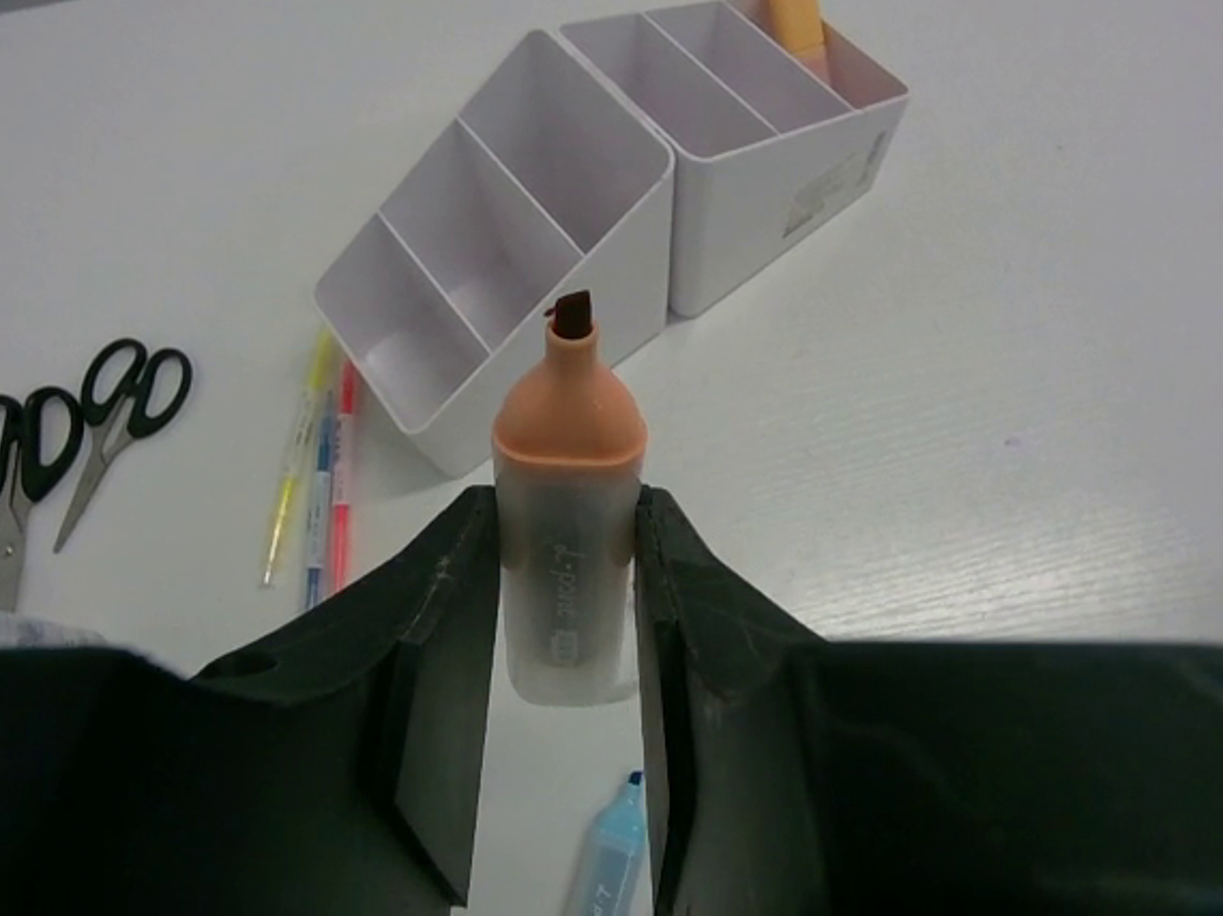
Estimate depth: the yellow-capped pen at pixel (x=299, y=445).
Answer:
About 42.5 cm
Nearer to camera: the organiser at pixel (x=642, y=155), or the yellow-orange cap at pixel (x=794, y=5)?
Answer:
The organiser
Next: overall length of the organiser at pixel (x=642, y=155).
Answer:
About 25.5 cm
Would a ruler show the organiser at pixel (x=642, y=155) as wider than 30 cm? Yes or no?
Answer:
No
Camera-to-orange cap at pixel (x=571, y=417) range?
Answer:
About 12.2 cm
